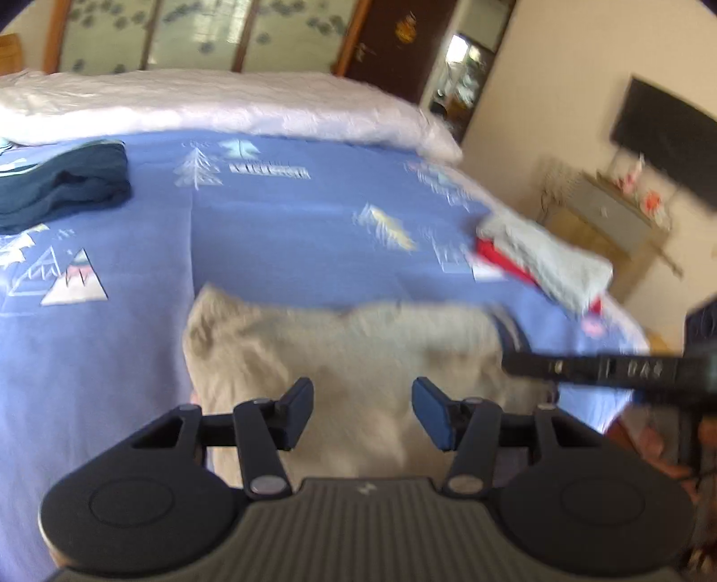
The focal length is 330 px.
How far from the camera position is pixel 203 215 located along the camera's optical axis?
41.6 cm

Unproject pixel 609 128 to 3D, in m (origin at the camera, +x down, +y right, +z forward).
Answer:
(-0.916, 1.225, 1.177)

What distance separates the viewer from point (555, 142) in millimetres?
1495

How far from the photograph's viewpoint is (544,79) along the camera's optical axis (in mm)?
1437

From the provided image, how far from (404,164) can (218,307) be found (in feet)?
2.723

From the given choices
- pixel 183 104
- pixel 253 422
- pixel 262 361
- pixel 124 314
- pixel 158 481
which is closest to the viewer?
pixel 158 481

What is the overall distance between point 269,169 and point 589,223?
1.203 meters

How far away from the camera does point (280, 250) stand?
407 mm

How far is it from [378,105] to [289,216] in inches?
27.84

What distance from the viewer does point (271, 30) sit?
4.862 ft

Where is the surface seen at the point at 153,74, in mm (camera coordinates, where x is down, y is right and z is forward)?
(-979, -894, 912)

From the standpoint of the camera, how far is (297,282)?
14.50 inches

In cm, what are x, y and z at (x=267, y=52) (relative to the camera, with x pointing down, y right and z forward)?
(-161.8, -63.5, 158.1)

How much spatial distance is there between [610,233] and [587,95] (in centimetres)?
91.9

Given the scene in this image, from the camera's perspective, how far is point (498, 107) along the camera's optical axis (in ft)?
5.902

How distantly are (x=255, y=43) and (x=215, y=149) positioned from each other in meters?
1.622

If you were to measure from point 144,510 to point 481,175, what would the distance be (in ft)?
7.587

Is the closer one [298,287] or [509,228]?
[298,287]

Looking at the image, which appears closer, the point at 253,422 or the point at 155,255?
the point at 253,422

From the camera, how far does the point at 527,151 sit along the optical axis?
1.676m

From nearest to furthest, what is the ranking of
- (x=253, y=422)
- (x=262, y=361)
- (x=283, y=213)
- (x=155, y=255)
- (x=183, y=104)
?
(x=253, y=422), (x=262, y=361), (x=155, y=255), (x=283, y=213), (x=183, y=104)

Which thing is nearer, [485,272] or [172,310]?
[172,310]

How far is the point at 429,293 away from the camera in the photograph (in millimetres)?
437
